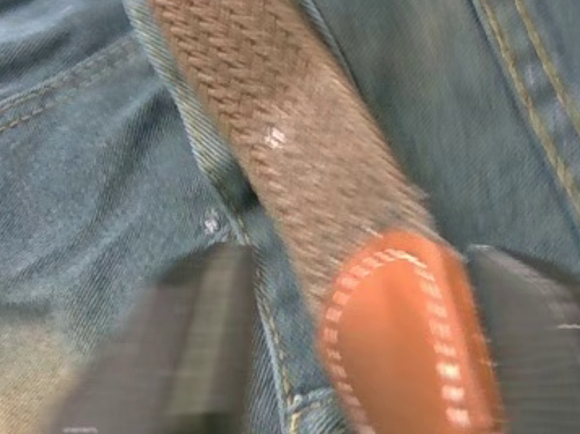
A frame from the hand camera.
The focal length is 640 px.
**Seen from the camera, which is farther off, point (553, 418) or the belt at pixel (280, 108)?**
belt at pixel (280, 108)

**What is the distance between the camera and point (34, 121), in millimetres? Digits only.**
203

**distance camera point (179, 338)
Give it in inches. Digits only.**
2.7

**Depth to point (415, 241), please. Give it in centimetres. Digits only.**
9.9

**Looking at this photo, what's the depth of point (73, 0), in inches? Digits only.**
8.5

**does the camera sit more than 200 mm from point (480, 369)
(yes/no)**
no

